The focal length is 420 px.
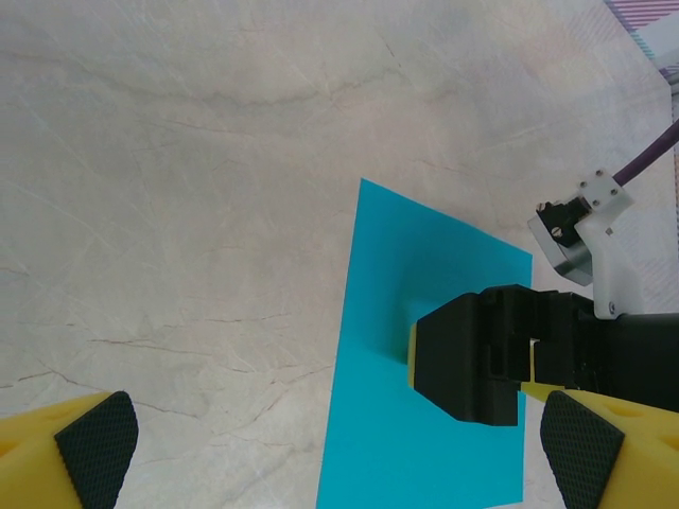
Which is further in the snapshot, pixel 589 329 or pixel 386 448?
pixel 386 448

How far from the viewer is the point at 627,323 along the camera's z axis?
0.192 metres

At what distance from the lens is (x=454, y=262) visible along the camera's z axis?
0.295 meters

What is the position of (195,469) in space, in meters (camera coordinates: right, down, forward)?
(-0.059, 0.092, 0.178)

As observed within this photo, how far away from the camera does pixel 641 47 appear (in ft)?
2.021

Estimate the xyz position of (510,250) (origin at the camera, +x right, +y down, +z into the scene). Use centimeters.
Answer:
(14.5, -0.4, 33.9)

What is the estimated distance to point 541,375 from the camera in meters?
0.188

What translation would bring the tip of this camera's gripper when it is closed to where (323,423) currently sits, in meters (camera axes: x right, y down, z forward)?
(-0.006, 0.053, 0.125)

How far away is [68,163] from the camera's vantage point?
0.160 metres

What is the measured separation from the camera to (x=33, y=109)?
0.155 metres

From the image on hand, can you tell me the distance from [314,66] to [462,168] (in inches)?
5.38

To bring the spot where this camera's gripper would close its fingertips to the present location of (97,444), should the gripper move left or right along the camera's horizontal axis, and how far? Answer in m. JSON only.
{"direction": "left", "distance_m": 0.046}

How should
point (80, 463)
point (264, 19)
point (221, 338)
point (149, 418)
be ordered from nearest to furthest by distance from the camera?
point (80, 463), point (149, 418), point (221, 338), point (264, 19)

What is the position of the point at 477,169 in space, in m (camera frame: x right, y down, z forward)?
(0.112, -0.067, 0.322)

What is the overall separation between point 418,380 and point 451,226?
0.124 meters

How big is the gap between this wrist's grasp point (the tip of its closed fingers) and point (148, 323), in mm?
111

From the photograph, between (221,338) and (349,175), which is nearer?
(221,338)

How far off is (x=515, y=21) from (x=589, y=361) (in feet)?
1.082

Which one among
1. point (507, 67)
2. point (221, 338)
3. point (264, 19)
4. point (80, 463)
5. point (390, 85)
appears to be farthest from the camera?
point (507, 67)

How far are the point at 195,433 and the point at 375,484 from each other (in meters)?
0.113

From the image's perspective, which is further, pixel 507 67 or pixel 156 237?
pixel 507 67

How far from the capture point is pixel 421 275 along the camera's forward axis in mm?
273

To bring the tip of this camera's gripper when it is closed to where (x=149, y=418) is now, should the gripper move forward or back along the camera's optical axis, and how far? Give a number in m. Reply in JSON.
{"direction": "forward", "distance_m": 0.076}

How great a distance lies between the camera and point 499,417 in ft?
0.597

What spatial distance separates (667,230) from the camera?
59.0 cm

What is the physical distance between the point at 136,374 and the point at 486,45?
355 mm

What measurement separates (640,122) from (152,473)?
2.248 feet
